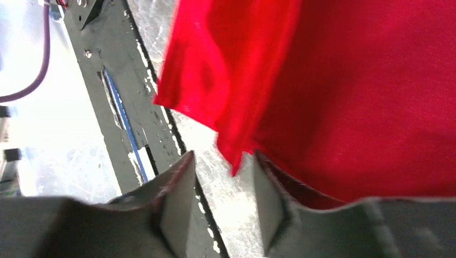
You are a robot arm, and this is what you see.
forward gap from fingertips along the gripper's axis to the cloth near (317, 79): 16 mm
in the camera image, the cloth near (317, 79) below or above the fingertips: Above
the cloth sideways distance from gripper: Right 49 mm
